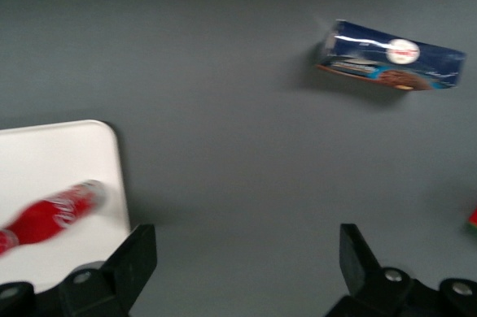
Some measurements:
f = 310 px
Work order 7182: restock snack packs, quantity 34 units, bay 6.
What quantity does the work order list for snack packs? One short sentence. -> The work order lists 34 units.
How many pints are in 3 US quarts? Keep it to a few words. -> 6 US pints
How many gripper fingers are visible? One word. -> Two
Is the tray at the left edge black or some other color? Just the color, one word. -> White
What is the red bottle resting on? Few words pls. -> On the tray
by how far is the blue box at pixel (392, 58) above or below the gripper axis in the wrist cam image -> Up 100 millimeters
